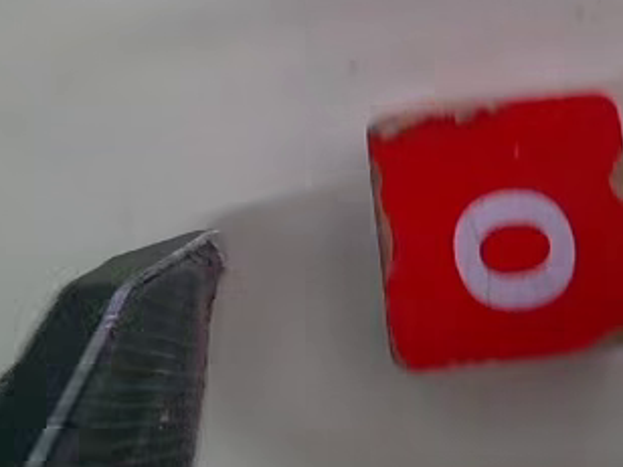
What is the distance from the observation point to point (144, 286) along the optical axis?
0.080 meters

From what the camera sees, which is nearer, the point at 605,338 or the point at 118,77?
the point at 605,338

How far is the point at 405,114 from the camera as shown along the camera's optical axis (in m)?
0.096

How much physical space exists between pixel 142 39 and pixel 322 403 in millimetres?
54

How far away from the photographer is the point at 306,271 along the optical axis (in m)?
0.104

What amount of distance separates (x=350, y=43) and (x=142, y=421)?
0.057 metres

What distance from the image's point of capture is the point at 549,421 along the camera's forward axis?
9.6 centimetres

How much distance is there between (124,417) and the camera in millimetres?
73

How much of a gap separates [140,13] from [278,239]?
37mm

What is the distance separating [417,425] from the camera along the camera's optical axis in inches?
3.89

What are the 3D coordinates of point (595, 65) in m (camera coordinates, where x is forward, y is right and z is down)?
(0.102, 0.038, -0.023)

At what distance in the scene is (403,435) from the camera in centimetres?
9.9

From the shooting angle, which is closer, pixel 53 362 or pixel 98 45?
pixel 53 362

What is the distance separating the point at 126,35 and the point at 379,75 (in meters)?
0.035

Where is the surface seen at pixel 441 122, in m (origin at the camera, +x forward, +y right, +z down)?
(0.094, 0.016, -0.013)

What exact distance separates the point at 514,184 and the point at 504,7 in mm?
29

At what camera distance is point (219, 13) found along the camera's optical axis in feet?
0.360

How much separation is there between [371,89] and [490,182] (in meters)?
0.023

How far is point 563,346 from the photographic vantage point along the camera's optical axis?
0.088 meters

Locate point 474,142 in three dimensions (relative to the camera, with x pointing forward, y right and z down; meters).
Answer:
(0.093, 0.019, -0.011)
